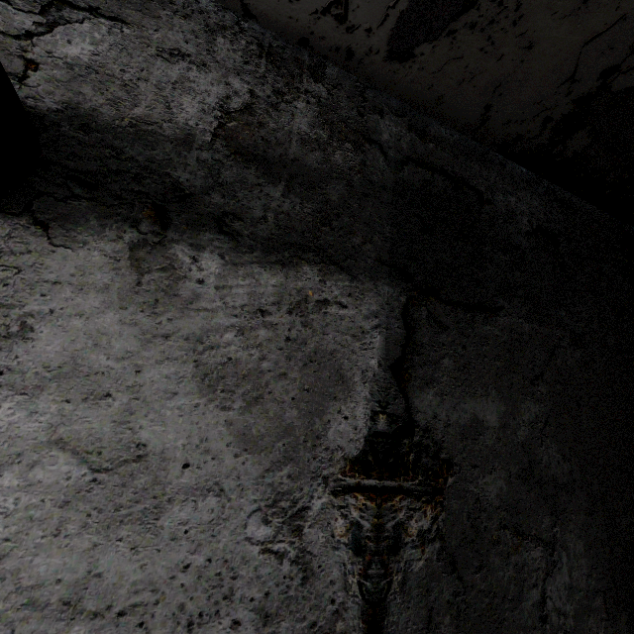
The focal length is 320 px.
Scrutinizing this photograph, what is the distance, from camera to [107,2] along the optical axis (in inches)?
76.0

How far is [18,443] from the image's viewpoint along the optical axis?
1258 mm

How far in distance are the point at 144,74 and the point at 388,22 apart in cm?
173

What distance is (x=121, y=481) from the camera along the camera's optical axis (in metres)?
1.35

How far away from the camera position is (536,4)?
2.09 m

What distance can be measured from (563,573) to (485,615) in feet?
2.41

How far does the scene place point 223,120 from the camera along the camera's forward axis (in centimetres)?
203

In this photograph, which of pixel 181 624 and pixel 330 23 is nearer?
pixel 181 624

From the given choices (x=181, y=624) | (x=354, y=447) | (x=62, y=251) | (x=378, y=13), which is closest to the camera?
(x=181, y=624)

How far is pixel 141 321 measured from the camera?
60.7 inches

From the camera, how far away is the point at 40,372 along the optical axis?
4.40ft

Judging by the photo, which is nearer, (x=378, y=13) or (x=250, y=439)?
(x=250, y=439)

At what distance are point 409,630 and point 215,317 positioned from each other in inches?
75.5

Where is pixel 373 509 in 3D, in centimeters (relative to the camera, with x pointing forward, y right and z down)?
(174, 31, 106)

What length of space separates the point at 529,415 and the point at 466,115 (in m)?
2.61

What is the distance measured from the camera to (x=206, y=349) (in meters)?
1.62

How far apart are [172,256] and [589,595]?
11.4ft

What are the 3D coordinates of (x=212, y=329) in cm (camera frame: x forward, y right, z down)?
(166, -55, 6)

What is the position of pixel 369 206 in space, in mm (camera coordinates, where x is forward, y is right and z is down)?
(2318, 380, -808)

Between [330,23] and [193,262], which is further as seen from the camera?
[330,23]

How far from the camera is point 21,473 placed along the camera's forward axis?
1238 mm

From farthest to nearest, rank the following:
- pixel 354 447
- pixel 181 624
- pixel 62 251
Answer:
pixel 354 447
pixel 62 251
pixel 181 624

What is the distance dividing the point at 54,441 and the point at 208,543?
0.78m
